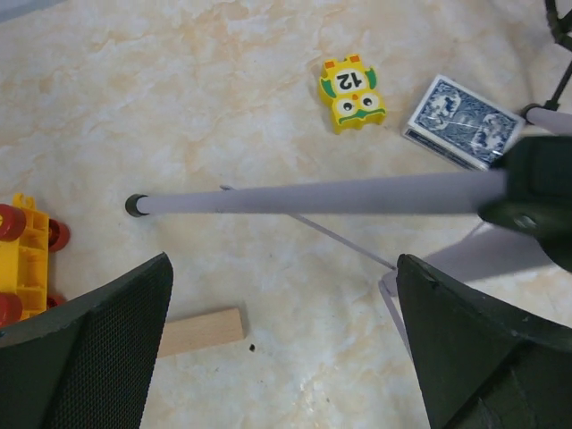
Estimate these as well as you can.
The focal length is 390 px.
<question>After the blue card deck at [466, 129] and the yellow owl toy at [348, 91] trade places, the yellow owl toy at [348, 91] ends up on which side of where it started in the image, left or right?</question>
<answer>Right</answer>
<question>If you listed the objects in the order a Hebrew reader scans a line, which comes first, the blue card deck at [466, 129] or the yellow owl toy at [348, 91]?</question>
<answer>The blue card deck</answer>
